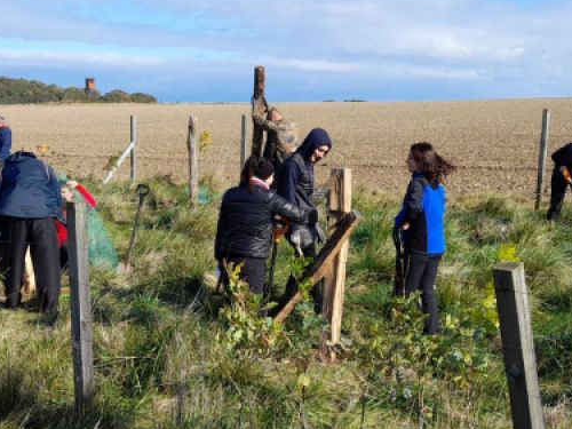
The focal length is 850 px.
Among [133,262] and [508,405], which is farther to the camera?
[133,262]

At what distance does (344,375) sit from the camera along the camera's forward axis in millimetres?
5330

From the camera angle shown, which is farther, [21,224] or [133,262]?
[133,262]

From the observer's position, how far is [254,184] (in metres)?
6.06

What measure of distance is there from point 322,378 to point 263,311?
642mm

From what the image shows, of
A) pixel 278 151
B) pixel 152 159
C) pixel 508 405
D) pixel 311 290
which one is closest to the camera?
pixel 508 405

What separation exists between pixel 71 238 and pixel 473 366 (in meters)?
2.04

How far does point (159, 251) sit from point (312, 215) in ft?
8.89

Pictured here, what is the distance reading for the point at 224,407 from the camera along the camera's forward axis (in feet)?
14.3

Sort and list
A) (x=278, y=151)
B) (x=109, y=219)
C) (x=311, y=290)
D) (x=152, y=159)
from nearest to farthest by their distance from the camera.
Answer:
(x=311, y=290) < (x=278, y=151) < (x=109, y=219) < (x=152, y=159)

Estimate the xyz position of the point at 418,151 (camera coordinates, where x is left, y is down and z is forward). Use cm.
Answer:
(-94, -45, 604)

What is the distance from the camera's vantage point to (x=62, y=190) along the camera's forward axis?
7.00 metres

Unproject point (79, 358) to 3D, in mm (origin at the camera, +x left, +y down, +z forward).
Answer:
(1047, 732, 4349)

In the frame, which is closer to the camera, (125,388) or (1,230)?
(125,388)

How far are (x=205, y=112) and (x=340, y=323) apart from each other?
64.6 metres

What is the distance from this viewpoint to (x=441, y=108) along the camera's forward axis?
214ft

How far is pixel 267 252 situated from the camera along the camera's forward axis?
6.13 metres

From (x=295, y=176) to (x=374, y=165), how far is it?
18627mm

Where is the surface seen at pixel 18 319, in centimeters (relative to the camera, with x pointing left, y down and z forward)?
(203, 80, 653)

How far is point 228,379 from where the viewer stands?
15.9 feet

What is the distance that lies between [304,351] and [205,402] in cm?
55

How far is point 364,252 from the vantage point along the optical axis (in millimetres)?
8332

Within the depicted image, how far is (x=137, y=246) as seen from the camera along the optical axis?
28.8 ft
